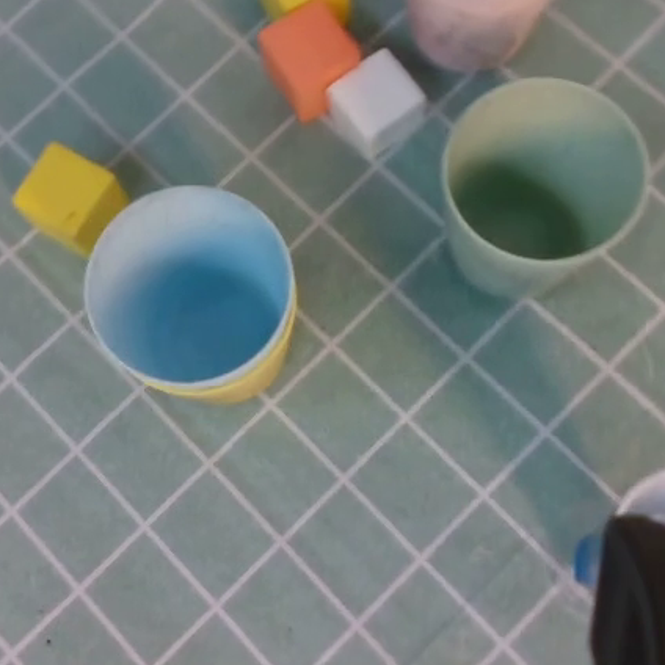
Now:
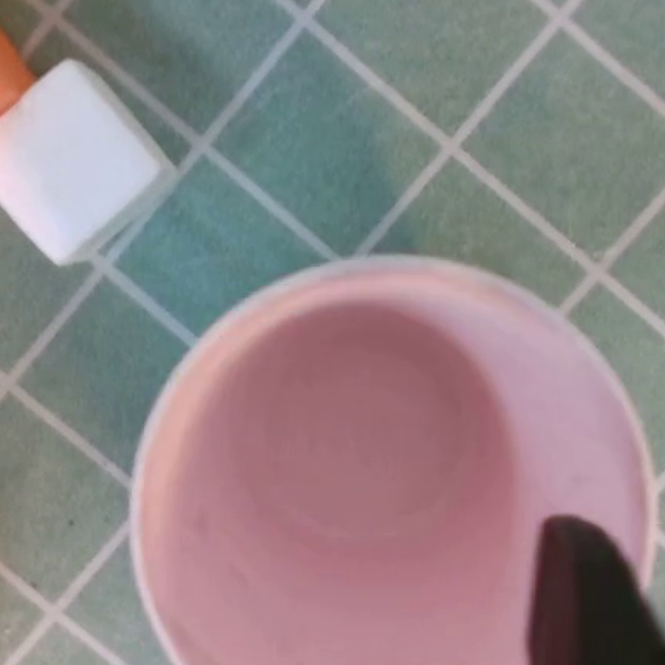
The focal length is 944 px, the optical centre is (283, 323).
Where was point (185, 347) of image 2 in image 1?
[417, 208]
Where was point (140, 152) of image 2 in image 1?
[415, 89]
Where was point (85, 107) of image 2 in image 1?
[390, 68]
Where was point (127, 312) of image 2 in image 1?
[387, 188]
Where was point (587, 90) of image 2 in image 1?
[633, 97]
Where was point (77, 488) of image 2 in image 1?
[352, 277]
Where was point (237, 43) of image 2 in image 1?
[455, 65]
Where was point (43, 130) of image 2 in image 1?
[369, 77]
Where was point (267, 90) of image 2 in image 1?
[468, 87]
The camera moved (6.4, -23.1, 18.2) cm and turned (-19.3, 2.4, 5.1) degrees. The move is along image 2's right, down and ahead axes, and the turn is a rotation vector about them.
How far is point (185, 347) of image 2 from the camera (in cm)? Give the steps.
In image 1: (417, 208)
Lens distortion: small
Without the rotation = (417, 208) rotated by (19.3, -2.4, -5.1) degrees = (362, -152)
Disparity in y = -152 − 347 = -499 px
Pixels from centre = -152 − 323 = -475 px
Depth = (focal length × move down − pixels from centre × move ahead) ÷ disparity = (944 × (-23.1) − (-475) × 18.2) ÷ (-499) = (-21806.4 − (-8645)) ÷ (-499) = -13161.4 ÷ (-499) = 26.4 cm
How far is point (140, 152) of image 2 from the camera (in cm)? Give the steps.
In image 1: (415, 89)
Lens distortion: small
Without the rotation = (415, 89) rotated by (19.3, -2.4, -5.1) degrees = (352, -304)
Disparity in y = -304 − 152 = -456 px
Pixels from centre = -304 − 323 = -627 px
Depth = (focal length × move down − pixels from centre × move ahead) ÷ disparity = (944 × (-23.1) − (-627) × 18.2) ÷ (-456) = (-21806.4 − (-11411.4)) ÷ (-456) = -10395 ÷ (-456) = 22.8 cm
